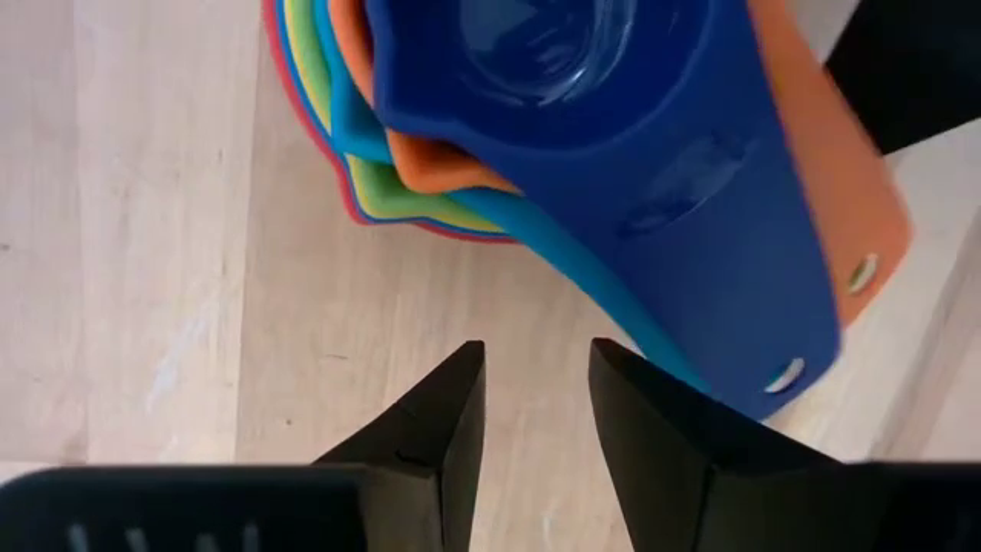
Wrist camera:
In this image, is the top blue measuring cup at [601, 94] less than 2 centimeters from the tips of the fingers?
nope
